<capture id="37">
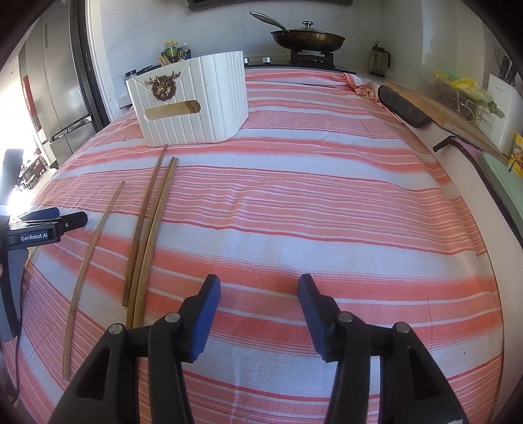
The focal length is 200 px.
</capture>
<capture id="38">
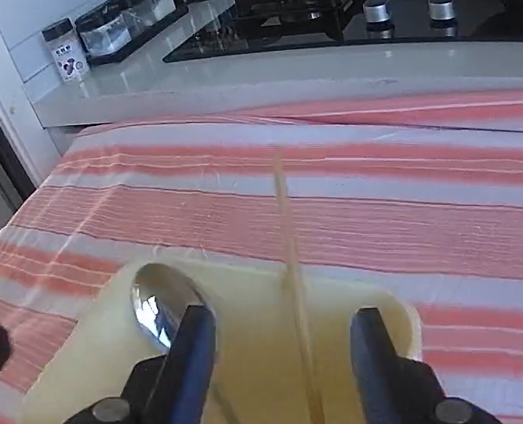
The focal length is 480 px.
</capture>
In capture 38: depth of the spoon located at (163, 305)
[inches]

9.8

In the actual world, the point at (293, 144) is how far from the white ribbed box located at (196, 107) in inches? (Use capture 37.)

5.3

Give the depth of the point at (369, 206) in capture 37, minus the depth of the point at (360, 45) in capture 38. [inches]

-16.2

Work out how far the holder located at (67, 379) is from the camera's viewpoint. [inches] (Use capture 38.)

8.4

